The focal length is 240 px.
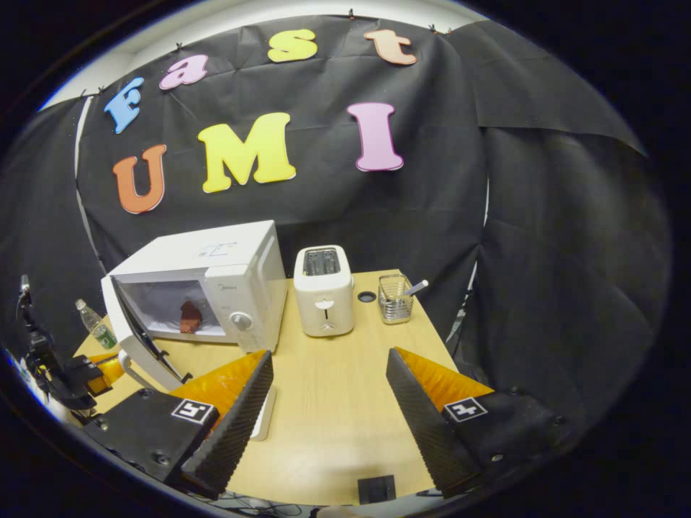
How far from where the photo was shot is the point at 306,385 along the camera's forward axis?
0.39m

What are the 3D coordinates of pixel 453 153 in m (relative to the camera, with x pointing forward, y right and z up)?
(0.732, 0.425, 0.458)

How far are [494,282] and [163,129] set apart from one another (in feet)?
5.07

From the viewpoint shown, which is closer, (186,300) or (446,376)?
(446,376)

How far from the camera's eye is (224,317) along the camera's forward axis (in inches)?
15.30

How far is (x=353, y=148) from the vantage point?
713mm

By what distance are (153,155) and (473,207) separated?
52.13 inches

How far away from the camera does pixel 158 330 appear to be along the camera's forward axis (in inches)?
17.42

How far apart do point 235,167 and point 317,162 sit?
0.30m

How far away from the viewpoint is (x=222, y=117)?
60.9cm

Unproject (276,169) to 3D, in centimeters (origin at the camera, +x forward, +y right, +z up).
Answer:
(72.9, -23.4, 36.0)

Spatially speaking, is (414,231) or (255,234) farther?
(414,231)

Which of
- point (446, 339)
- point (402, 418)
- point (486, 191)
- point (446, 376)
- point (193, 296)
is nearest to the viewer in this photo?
point (446, 376)

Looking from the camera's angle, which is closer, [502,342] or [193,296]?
[193,296]

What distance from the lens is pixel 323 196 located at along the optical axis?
2.548 feet

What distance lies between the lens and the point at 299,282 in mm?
475

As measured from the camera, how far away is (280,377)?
0.40 meters

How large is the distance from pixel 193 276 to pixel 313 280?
9.64 inches

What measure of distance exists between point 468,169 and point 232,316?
37.59 inches

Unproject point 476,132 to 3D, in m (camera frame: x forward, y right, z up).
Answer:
(0.686, 0.548, 0.579)

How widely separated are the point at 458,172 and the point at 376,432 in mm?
944

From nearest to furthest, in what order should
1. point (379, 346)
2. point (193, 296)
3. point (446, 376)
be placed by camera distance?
point (446, 376), point (379, 346), point (193, 296)

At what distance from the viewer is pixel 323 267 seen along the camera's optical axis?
0.53 meters
